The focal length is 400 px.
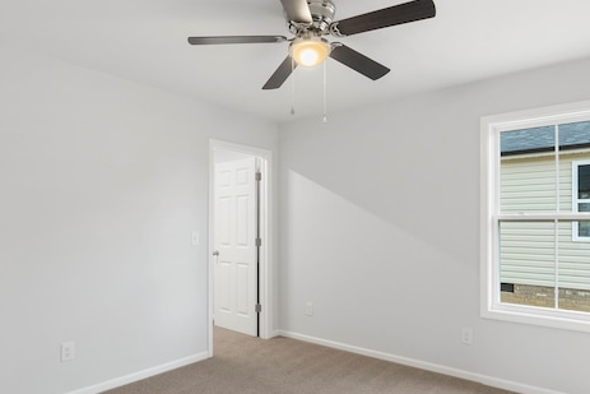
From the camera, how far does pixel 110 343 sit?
3.07 m

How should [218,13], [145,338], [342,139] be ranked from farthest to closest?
[342,139]
[145,338]
[218,13]

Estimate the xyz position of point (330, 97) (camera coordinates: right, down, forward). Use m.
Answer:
(0.33, -0.92, 3.80)

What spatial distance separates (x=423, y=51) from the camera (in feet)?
9.22

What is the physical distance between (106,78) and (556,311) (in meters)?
3.90

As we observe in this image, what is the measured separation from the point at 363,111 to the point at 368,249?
1366 mm

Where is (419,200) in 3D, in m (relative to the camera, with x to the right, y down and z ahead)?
(1.12, 0.04, 3.64)

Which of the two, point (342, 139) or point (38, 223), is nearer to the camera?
point (38, 223)

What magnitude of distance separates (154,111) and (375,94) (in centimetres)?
197

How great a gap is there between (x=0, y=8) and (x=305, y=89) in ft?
7.12

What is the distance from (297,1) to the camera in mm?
1754

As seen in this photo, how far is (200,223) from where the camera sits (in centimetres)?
381

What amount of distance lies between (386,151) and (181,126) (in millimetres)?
1937

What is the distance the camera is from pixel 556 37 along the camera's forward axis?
103 inches

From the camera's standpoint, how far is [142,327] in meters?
3.28

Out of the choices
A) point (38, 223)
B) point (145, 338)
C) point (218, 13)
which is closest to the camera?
point (218, 13)

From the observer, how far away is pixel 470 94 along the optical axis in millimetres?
3429

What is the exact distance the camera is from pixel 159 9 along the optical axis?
2253 mm

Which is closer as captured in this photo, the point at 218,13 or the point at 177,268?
the point at 218,13

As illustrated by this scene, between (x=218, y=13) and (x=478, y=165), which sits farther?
(x=478, y=165)

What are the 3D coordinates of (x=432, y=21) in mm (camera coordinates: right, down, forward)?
(791, -1009, 2393)

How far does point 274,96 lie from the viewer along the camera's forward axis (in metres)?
3.72

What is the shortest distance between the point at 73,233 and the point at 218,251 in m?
2.28
